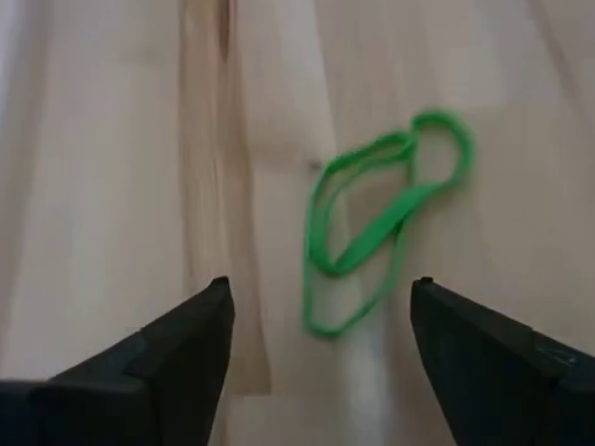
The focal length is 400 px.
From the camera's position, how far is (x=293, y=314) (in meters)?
0.128

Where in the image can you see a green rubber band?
[377,211]

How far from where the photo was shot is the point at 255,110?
16.0cm

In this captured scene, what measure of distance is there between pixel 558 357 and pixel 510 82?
13.5 cm

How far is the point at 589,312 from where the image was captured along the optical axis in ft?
0.419

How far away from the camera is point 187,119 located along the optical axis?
0.522ft

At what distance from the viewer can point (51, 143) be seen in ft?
0.509

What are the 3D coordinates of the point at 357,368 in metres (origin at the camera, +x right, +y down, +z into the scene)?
(0.018, 0.044, 0.122)

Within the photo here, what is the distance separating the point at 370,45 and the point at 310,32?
0.027m

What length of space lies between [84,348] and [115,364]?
0.076m

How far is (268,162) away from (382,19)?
89mm

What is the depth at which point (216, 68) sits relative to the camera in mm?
169

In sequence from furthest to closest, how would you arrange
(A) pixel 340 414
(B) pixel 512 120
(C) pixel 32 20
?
(C) pixel 32 20
(B) pixel 512 120
(A) pixel 340 414

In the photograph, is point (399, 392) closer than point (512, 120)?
Yes

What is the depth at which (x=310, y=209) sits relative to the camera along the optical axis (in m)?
0.143

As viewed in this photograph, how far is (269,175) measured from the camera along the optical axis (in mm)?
148

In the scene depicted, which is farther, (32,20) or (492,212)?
(32,20)

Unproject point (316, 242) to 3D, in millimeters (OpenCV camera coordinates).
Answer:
(6, 7, 138)
